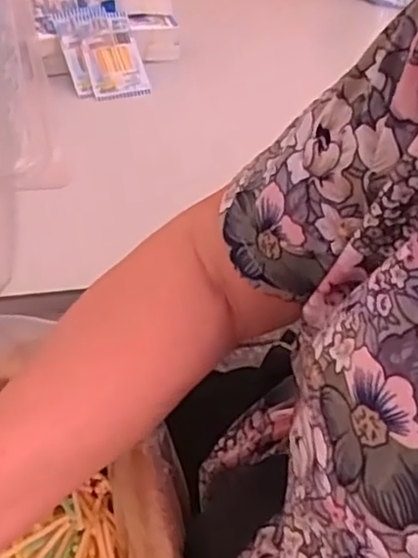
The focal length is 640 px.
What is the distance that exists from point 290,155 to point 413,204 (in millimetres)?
66

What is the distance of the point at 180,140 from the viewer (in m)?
1.70

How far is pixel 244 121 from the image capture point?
1783 millimetres

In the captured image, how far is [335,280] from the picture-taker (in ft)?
0.97

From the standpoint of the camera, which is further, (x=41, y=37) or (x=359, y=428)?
(x=41, y=37)

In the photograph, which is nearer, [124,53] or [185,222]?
[185,222]

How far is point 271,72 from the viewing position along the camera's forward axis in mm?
1733

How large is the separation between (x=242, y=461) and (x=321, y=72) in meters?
1.60

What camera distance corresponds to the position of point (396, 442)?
0.762 ft

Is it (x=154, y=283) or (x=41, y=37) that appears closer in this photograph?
(x=154, y=283)

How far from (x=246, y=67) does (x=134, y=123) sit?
0.34 meters

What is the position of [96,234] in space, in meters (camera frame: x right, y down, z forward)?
(-0.320, -0.128, 1.759)

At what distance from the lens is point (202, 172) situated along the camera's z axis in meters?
1.81

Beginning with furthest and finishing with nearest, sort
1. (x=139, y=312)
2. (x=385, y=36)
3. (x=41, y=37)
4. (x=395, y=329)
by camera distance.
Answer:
(x=41, y=37), (x=139, y=312), (x=385, y=36), (x=395, y=329)

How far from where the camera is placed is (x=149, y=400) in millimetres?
334

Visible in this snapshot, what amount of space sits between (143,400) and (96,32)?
500mm

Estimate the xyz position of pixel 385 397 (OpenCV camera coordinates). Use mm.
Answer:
(60, 40, 235)

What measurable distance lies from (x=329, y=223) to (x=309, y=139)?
4.0cm

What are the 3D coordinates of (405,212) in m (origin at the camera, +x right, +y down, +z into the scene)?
(0.074, -0.027, 0.254)

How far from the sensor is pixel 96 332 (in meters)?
0.32

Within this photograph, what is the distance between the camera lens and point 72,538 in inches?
15.91

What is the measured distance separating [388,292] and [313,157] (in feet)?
0.24

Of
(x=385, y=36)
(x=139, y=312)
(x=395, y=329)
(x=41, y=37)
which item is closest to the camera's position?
(x=395, y=329)
